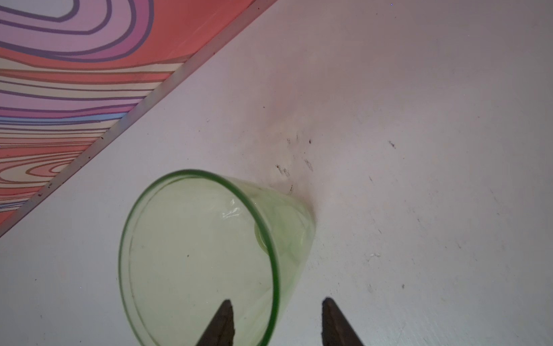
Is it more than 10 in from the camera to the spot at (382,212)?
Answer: no
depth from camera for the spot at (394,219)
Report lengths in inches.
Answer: approximately 7.7 in
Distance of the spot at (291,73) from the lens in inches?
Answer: approximately 9.5 in
